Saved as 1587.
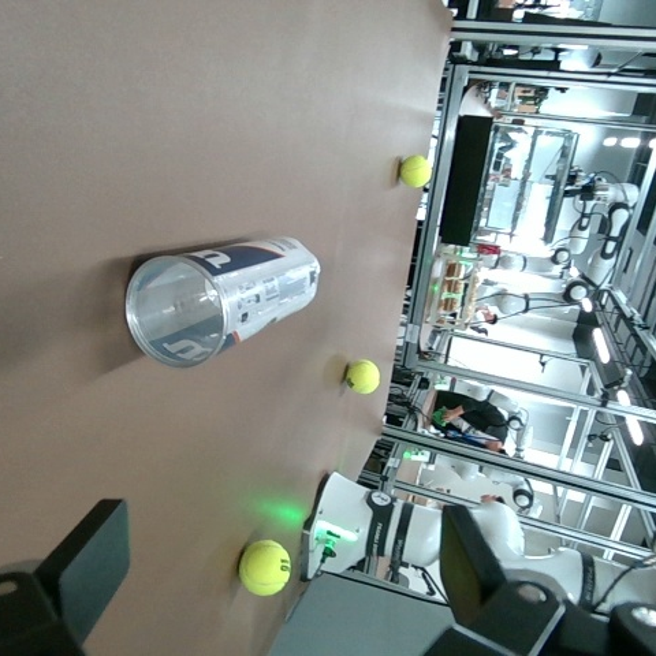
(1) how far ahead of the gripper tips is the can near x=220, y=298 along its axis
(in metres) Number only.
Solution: 0.184
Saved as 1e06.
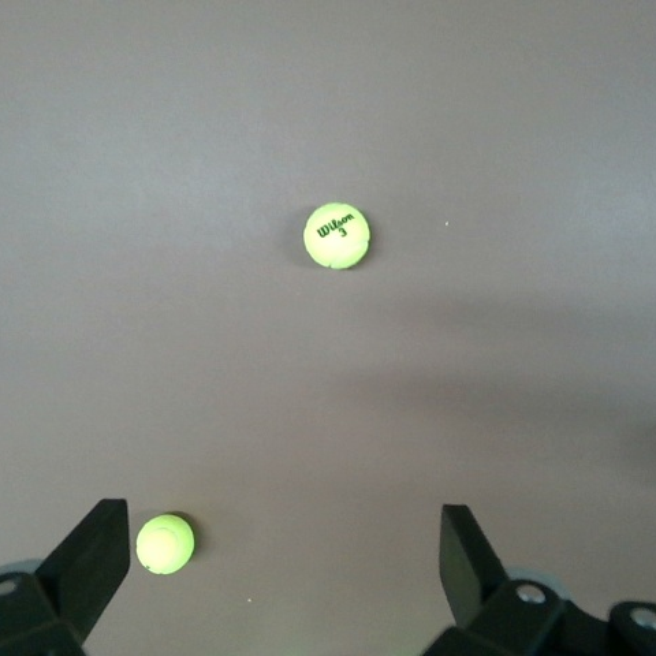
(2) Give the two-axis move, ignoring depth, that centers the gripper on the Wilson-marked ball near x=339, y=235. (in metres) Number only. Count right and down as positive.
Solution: 0.031, -0.128
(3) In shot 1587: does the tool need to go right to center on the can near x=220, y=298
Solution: no
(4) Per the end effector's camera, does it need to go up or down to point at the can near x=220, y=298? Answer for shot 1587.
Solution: up
